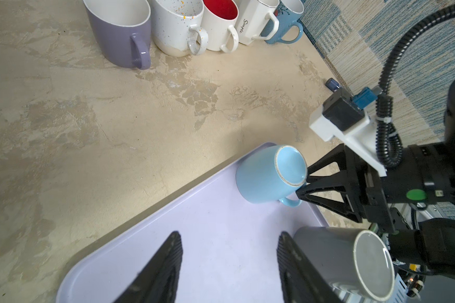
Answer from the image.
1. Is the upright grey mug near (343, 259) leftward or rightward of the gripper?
Pretty sure it's right.
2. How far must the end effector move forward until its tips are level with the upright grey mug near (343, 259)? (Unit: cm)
7.9cm in the pointing direction.
